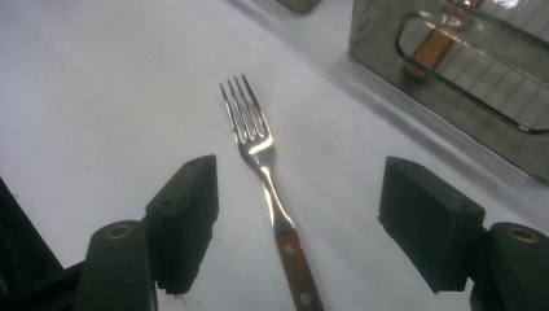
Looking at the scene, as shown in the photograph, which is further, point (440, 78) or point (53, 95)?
point (53, 95)

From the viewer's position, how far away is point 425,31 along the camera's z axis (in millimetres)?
192

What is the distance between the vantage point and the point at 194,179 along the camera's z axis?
3.28 inches

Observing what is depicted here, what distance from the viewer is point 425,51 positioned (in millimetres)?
188

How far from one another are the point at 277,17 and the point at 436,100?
0.131 metres

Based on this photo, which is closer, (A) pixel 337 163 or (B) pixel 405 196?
(B) pixel 405 196

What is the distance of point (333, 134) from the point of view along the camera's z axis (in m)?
0.186

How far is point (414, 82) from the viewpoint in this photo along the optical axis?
6.62 inches

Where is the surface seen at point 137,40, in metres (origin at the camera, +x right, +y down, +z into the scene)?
(-0.114, -0.096, 0.235)

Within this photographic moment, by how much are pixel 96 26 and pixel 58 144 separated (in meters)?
0.110

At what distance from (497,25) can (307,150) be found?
11.1 centimetres

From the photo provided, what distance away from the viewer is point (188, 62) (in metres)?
0.220

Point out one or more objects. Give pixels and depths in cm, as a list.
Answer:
- fork [259,156]: 18.9 cm

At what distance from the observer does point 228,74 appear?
21.2 cm

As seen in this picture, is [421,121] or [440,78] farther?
[421,121]

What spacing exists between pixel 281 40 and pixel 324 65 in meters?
0.039

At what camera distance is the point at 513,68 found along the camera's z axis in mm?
118

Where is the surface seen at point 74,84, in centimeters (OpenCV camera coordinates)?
(-16.5, -5.9, 23.1)
